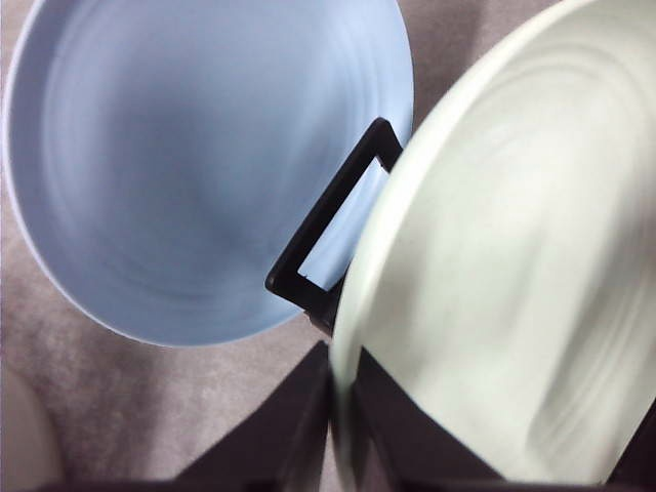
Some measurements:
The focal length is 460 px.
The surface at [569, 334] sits 17.6cm from the camera.
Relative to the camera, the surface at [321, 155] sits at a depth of 25.8cm.
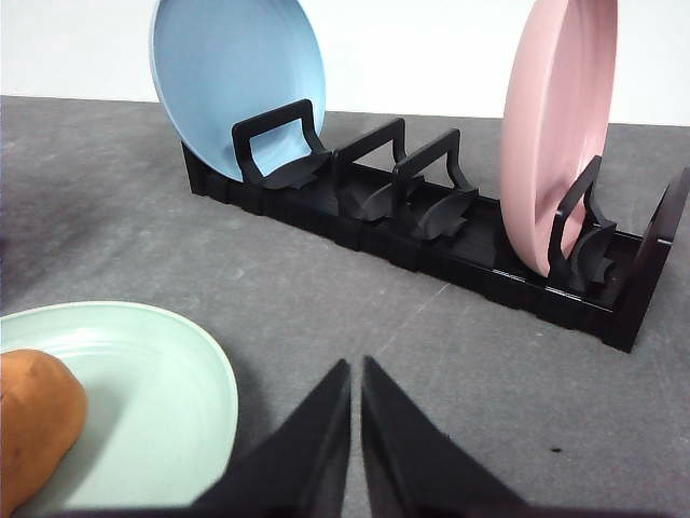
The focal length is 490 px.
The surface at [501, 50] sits 64.1cm from the camera.
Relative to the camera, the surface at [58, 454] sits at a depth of 22.0cm.
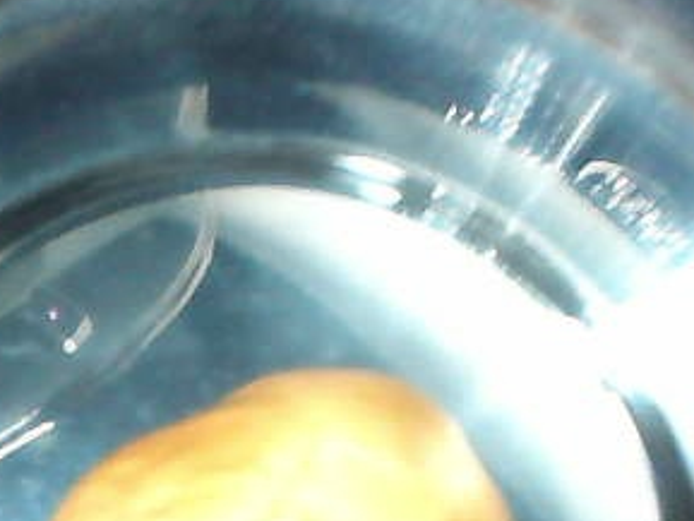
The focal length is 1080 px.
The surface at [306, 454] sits 10.0cm from the camera.
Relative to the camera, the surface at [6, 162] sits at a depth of 16.1cm.
